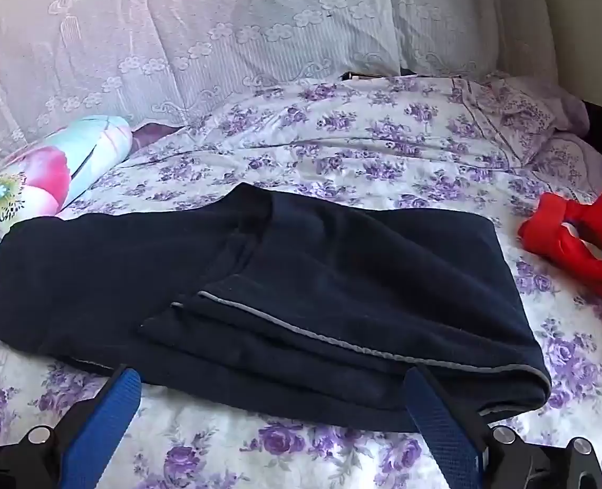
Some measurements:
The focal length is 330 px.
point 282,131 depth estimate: 53.2 cm.
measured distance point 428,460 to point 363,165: 39.2 cm.
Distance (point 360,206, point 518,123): 42.8 cm.
